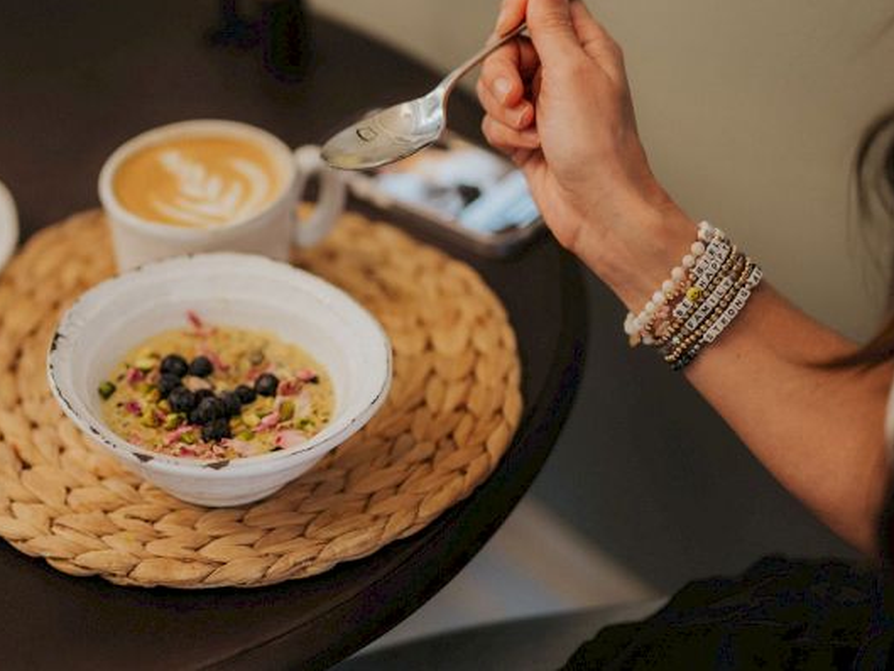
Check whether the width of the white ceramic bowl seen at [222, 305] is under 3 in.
No.

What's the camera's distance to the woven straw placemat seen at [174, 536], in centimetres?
96.3 cm.

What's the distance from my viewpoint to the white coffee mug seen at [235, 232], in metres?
1.062 m.

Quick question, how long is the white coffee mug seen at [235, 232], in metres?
0.139 m.

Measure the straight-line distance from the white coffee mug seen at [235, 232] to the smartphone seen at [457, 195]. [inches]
7.6 in.

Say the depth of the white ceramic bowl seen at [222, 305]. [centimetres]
104.2 cm.

